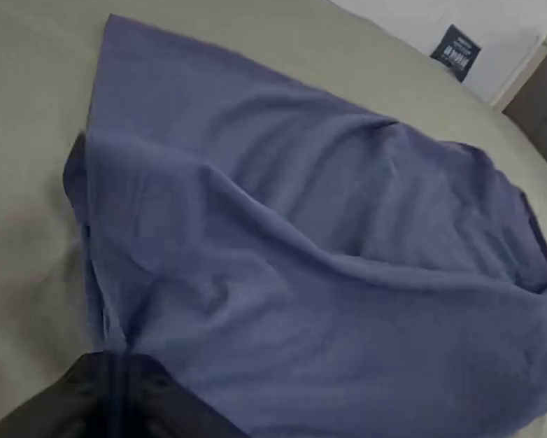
**Question:** How far away does the spot at pixel x=362, y=13 sit from the point where this was shot? Spell it out.
**Answer:** nine hundred sixty-nine millimetres

**Question:** Distance to the spot at pixel x=350, y=43 exceeds distance to the spot at pixel x=65, y=68 by how much? Spell it out.
**Answer:** four hundred twenty-nine millimetres

**Question:** Can you tell if the spot at pixel x=352, y=63 is more than 900 millimetres away from the camera?
**Answer:** no

**Question:** Depth order question: does the spot at pixel x=170, y=2 come after the spot at pixel x=384, y=89 going away from the camera?
**Answer:** no

**Question:** Estimate depth: the spot at pixel x=290, y=16. Spell it out.
**Answer:** five hundred seventy-six millimetres

